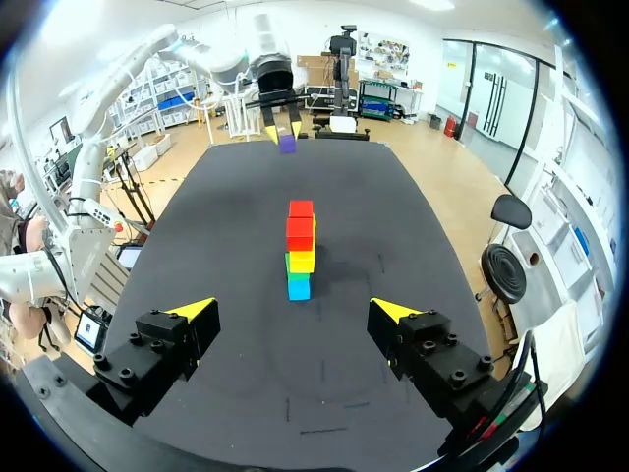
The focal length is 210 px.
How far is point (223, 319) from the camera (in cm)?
27.5
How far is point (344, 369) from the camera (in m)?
0.224
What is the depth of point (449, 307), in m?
0.269
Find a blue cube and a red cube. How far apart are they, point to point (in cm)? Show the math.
Blue cube: at (298, 287), depth ≈ 28.9 cm
Red cube: at (300, 235), depth ≈ 23.5 cm
Offset across the image ≈ 7.6 cm
Depth offset = 28.9 − 23.5 = 5.4 cm
Total distance = √(offset across the image² + depth offset²) = √(7.6² + 5.4²) = 9.3 cm
